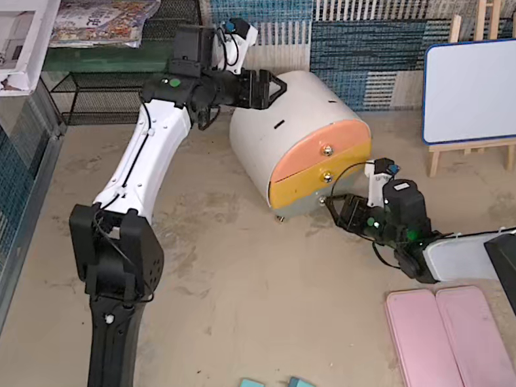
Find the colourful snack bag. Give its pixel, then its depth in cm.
(79, 22), 85.7 cm
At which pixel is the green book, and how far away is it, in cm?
(87, 59), 95.2 cm
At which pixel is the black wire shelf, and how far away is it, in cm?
(84, 97), 120.5 cm
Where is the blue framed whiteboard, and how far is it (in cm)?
(507, 86), 102.4 cm
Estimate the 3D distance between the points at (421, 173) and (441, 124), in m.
0.12
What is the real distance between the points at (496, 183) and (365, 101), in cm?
36.2
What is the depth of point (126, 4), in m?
0.95
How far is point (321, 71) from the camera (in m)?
1.18
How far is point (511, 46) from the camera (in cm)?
102.7
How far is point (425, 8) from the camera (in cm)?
105.4
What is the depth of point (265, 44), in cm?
112.1
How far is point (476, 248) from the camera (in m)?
0.63
